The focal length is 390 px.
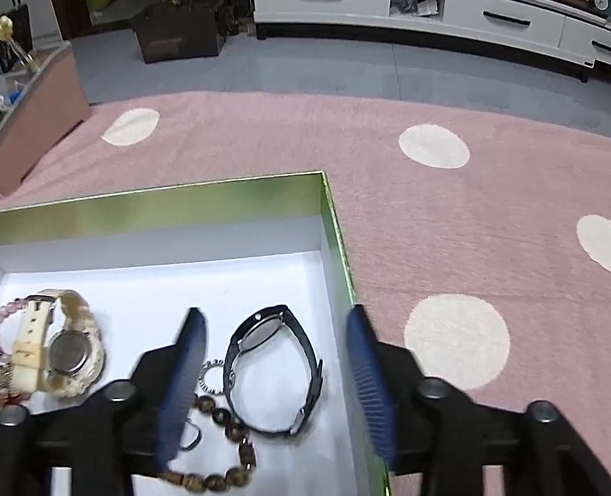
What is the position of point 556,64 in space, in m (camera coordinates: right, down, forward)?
(1.244, -0.850, 1.421)

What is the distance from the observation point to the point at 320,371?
19.9 centimetres

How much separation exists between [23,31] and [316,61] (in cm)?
127.0

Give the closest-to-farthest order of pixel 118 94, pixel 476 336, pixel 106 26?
pixel 476 336
pixel 118 94
pixel 106 26

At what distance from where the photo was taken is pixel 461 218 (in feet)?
0.963

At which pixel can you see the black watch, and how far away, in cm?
(275,369), 22.0 cm

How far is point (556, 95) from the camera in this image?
1.325 meters

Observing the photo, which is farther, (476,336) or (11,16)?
(11,16)

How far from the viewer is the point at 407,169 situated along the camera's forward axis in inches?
13.04

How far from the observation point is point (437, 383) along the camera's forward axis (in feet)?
0.264

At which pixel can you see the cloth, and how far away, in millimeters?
(504, 213), 297 millimeters

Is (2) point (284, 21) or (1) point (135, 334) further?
(2) point (284, 21)

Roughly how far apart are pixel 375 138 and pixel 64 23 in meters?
2.596

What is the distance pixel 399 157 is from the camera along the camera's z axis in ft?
1.123

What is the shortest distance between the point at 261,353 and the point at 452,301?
13.0 centimetres

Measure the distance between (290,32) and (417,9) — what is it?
593 mm

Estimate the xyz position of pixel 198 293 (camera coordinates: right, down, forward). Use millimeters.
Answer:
(-72, 31, 252)

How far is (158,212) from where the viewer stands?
226 millimetres

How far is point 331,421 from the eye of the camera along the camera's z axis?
199mm
